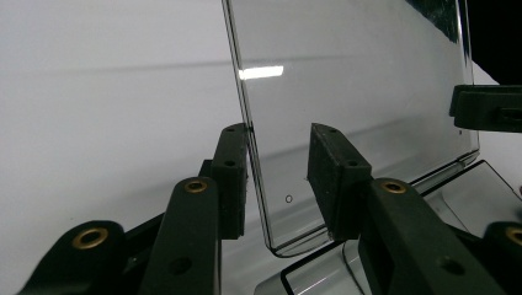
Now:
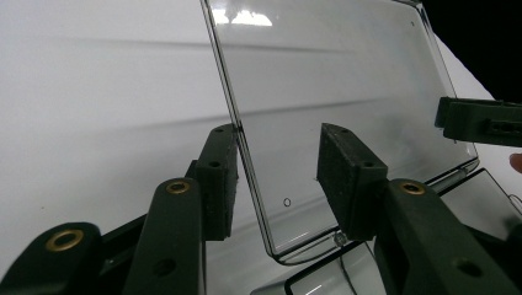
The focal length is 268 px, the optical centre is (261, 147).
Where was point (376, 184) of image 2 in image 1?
[359, 184]
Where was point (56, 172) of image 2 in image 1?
[81, 185]
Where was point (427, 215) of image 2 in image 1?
on the gripper
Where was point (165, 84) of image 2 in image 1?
[173, 100]
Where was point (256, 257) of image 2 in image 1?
[262, 254]
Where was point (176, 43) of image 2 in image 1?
[182, 61]
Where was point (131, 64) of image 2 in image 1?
[141, 84]
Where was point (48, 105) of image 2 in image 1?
[72, 126]
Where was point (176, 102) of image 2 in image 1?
[184, 116]
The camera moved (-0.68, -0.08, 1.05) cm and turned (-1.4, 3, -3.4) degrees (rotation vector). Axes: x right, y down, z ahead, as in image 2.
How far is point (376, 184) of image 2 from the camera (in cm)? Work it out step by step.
In image 1: (359, 184)
Lens distortion: small
With the camera's turn undone = (359, 184) rotated by (1.4, -3, 3.4) degrees = (341, 182)
Parallax in x = 341 - 376 = -35 px
Pixels from centre = 341 - 261 = 80 px
Depth = (focal length * move right - pixels from centre * move ahead) / parallax = (268 * (-0.68) - 80 * 1.05) / (-35) = (-182.24 - 84) / (-35) = -266.24 / (-35) = 7.6 cm
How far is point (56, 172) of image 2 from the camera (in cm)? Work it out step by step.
In image 1: (81, 185)
Lens distortion: small
With the camera's turn undone = (81, 185) rotated by (1.4, -3, 3.4) degrees = (59, 168)
Parallax in y = 168 - 172 = -4 px, too small to triangulate
Depth: about 11.5 cm
